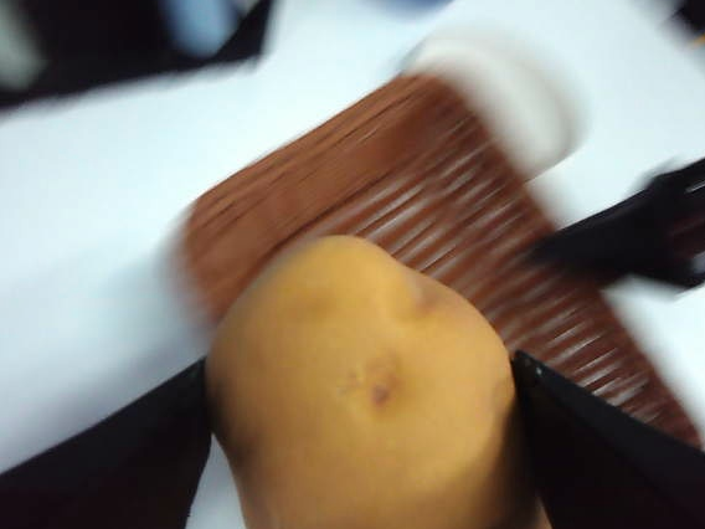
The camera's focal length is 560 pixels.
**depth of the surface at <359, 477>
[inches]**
3.7

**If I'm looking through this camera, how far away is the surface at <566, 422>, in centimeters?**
10.2

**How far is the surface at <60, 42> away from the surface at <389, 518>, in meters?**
0.474

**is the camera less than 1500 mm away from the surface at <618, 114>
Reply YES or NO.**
YES

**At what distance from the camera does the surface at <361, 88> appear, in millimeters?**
563

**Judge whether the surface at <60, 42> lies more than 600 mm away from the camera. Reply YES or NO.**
NO

